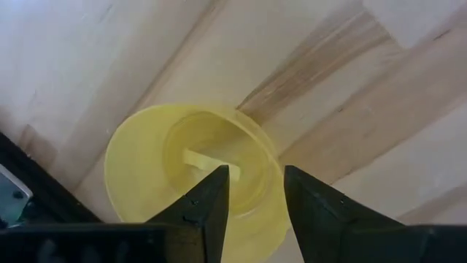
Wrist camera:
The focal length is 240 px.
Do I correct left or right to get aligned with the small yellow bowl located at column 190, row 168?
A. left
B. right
A. left
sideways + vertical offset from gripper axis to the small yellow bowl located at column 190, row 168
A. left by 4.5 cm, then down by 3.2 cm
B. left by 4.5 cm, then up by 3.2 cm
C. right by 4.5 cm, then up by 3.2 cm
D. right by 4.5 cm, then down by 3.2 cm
A. left by 4.5 cm, then down by 3.2 cm
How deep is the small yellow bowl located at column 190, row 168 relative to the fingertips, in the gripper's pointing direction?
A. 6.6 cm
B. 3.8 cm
A. 6.6 cm
